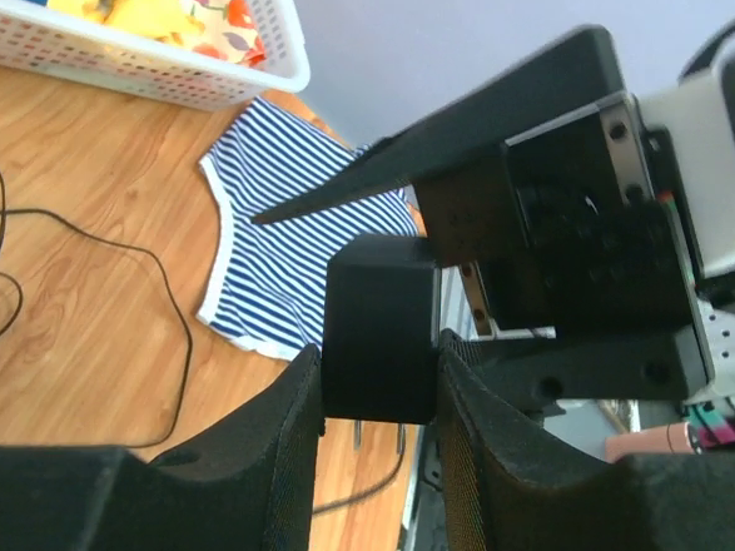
the surface at [386, 294] camera depth:
6 inches.
range to the surface at [686, 50]:
23 inches.
distance between the surface at [686, 50] and the surface at [386, 294]:
24 inches.
straight-line distance the surface at [520, 273] to the surface at [686, 316]:
2 inches.
sensor-to-surface at [90, 216] distance:
17 inches.
direct distance the surface at [25, 278]–the surface at [75, 345]:
2 inches.
camera range to the surface at [25, 278]:
15 inches.
the surface at [686, 316] camera distance:
6 inches.
